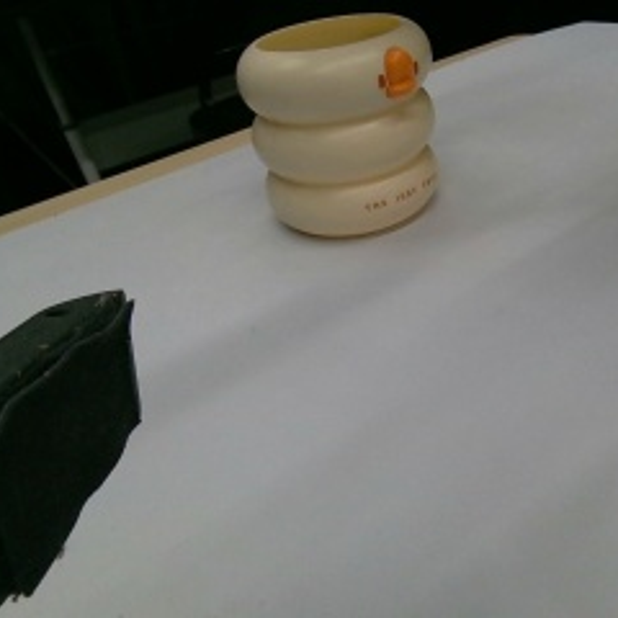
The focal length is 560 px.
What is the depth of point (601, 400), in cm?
20.1
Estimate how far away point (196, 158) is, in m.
0.49
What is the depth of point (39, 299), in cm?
30.7
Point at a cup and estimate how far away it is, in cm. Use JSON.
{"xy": [333, 73], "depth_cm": 25.9}
